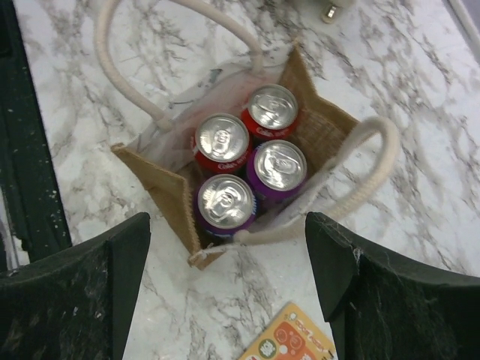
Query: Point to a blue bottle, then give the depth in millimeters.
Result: I can't see the blue bottle here.
